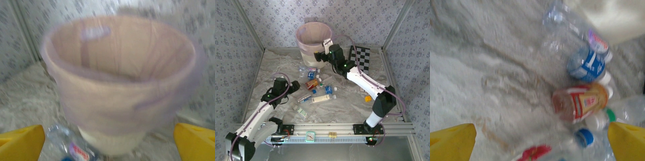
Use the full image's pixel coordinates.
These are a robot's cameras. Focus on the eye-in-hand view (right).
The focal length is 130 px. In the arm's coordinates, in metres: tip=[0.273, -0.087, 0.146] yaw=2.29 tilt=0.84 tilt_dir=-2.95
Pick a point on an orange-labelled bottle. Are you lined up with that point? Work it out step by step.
Orange-labelled bottle: pixel (582, 102)
Going straight down, the gripper lands at: (500, 121)
Gap right in the picture ≈ 0.119 m
Gap up in the picture ≈ 0.029 m
Picture right, in the arm's axes = (cos(yaw), sin(yaw)) = (cos(2.29), sin(2.29)) = (-0.659, 0.752)
Picture up, in the arm's axes = (-sin(yaw), cos(yaw)) = (-0.752, -0.659)
Move = gap right · picture right + gap up · picture up = 0.119 · (-0.659, 0.752) + 0.029 · (-0.752, -0.659) = (-0.100, 0.070) m
Target = tip + move = (0.273, -0.087) + (-0.100, 0.070) = (0.173, -0.017) m
Distance to move = √((-0.100)² + 0.070²) = 0.122 m
Lined up (within 0.02 m)? 0.122 ≥ 0.02, so no
